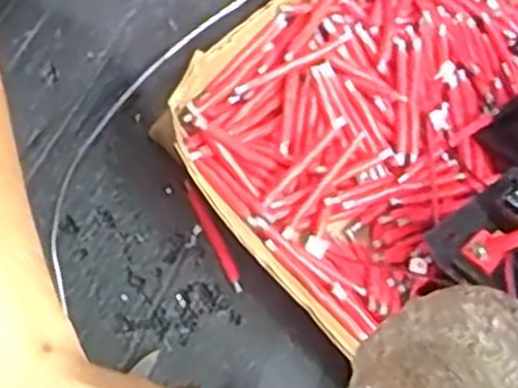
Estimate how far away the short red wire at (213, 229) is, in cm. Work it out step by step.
Edge pixels: (186, 180), (241, 291)
True span ≈ 5.7 cm
Span in the image = sqrt((241 - 186)^2 + (291 - 180)^2) = 124 px
Focal length ≈ 830 px
Distance = focal length * true span / span in the image = 830 * 5.7 / 124 = 38.2 cm
